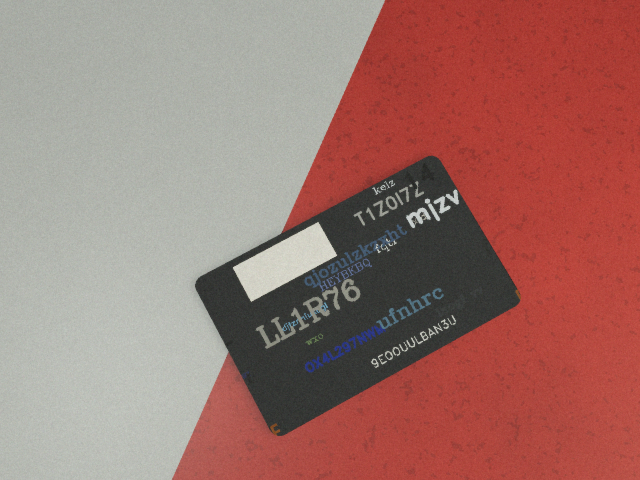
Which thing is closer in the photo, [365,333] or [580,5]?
[365,333]

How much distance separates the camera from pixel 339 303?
11.38 inches

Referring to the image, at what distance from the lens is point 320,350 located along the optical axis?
0.937 ft

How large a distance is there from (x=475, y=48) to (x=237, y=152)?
0.084 m

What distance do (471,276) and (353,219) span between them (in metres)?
0.040

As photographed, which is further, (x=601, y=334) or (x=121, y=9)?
(x=121, y=9)

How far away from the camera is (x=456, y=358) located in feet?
0.942

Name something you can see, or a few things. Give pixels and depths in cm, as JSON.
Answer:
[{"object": "card", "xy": [356, 294], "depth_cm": 29.0}]

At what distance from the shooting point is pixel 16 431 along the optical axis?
280 millimetres

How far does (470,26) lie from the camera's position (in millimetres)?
311

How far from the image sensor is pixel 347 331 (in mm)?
287

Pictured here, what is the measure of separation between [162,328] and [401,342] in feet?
0.237

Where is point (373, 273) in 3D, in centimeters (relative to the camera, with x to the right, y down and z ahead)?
(1.6, 1.0, 29.1)

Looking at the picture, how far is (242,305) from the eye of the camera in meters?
0.289

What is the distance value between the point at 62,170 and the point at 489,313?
13.9 centimetres

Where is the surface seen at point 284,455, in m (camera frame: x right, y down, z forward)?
(-0.010, 0.063, 0.280)

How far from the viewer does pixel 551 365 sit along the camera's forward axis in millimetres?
287

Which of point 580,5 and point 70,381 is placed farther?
point 580,5
